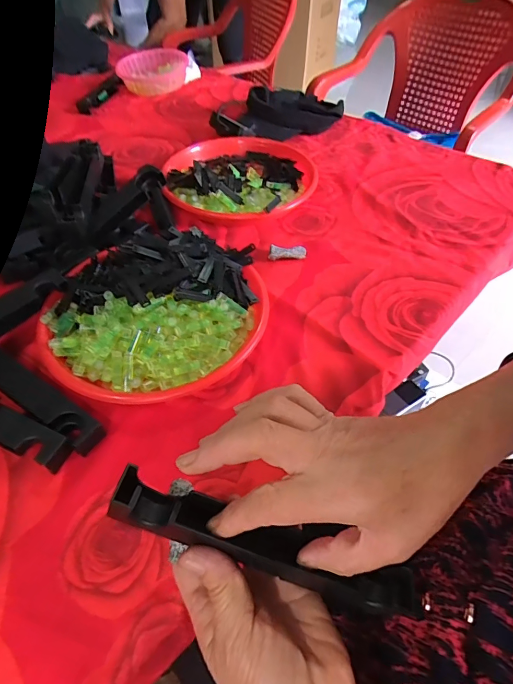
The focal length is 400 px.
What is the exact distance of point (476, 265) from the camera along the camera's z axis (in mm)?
554

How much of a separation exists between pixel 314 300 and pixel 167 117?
607 mm

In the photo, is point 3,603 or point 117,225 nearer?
point 3,603

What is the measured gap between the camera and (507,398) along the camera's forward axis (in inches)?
10.75

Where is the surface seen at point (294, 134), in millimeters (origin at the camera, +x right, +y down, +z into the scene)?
(73, -403, 781)

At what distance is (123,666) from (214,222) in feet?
1.701

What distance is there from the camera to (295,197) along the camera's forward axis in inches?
24.55

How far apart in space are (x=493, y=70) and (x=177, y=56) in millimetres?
904

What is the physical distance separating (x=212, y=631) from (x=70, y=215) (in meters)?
0.474

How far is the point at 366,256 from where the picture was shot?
0.565 metres

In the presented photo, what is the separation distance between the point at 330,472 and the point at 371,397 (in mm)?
213

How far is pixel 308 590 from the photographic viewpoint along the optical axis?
0.848 feet

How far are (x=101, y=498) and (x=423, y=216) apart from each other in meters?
0.591

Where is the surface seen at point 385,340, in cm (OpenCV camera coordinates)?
(15.0, -0.2, 46.6)

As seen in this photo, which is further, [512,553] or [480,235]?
[480,235]

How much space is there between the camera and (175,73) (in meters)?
0.970

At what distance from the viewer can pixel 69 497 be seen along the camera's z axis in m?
0.357

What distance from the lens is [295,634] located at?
233 millimetres

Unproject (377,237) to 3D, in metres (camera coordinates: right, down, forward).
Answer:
(0.177, -0.153, 0.591)

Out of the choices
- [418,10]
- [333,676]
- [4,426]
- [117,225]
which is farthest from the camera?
[418,10]

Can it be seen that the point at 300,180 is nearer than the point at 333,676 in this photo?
No

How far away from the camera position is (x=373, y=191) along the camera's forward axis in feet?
2.213

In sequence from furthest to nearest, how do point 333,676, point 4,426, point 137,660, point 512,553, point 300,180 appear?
1. point 300,180
2. point 4,426
3. point 137,660
4. point 512,553
5. point 333,676
